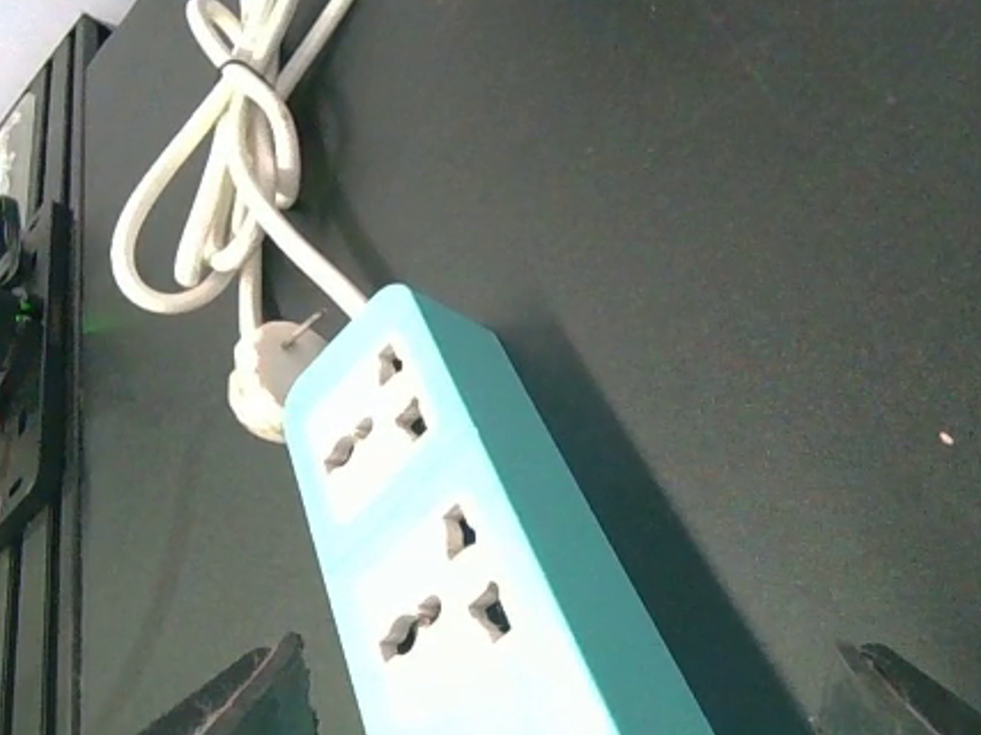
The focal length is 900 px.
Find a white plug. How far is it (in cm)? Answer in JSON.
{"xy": [272, 354], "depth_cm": 24.0}
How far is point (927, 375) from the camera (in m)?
0.153
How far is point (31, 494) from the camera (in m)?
0.354
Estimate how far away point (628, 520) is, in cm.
18.1
